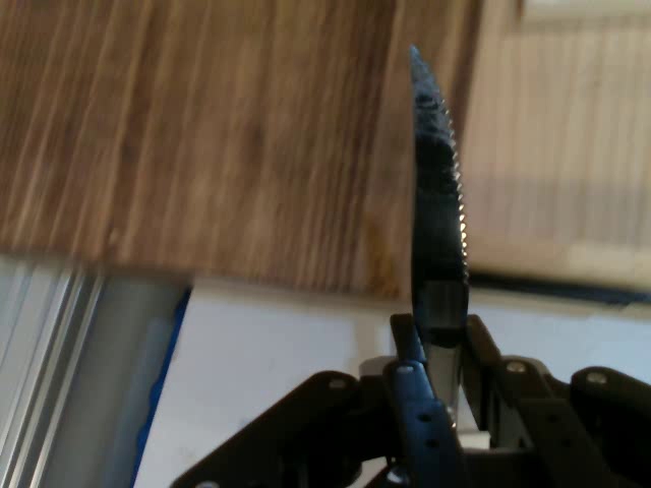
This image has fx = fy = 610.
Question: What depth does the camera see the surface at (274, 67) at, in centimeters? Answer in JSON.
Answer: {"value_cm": 40}

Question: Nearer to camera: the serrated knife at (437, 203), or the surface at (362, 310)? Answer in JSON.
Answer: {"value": "serrated knife at (437, 203)"}

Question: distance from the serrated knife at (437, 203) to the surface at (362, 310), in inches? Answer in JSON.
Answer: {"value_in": 13}

